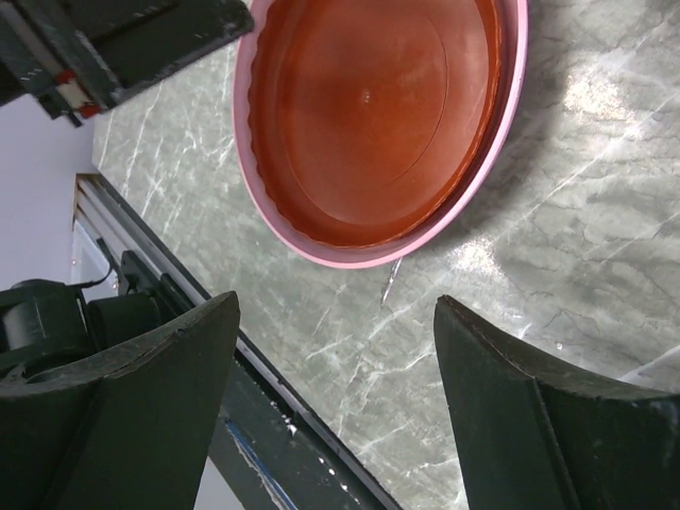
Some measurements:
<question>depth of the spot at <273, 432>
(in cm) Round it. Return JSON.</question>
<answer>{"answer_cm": 34}</answer>
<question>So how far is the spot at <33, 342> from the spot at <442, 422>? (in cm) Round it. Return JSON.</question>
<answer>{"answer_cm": 32}</answer>
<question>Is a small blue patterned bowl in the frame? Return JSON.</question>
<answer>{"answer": false}</answer>
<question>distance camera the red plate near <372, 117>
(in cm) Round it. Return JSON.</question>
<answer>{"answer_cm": 24}</answer>
